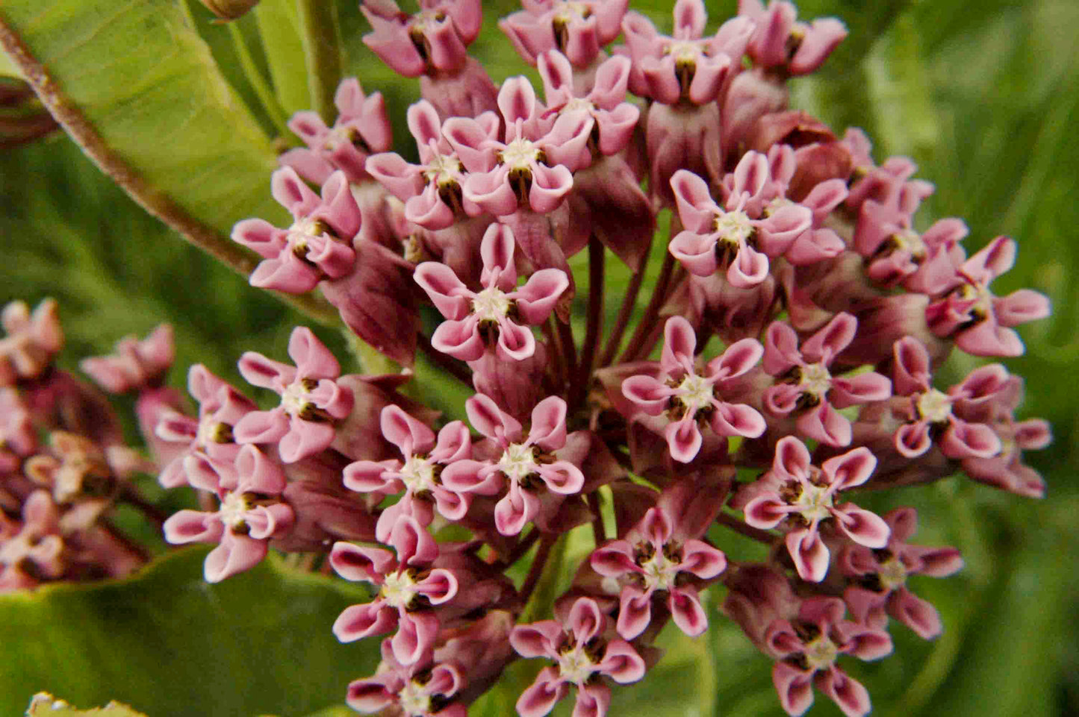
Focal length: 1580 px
The distance between the lens and the individual pink floret at (491, 302) is 3.6 inches.
Relative to the camera, the flower stem at (591, 326) sits at a depth of 4.0 inches.
The surface at (594, 407) is at a depth of 4.0 inches.
Relative to the camera, the surface at (284, 513) sits at a depth of 3.7 inches.
The picture puts the surface at (610, 583) at a depth of 3.7 inches.
In this image, the depth of the surface at (719, 315) is roughly 3.8 inches.
